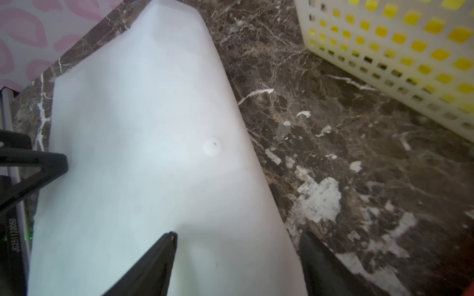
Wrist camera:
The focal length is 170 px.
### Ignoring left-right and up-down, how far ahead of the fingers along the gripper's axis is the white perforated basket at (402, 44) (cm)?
5.7 cm

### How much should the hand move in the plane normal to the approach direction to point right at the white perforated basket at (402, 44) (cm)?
Right: 10.4 cm, up: 9.6 cm

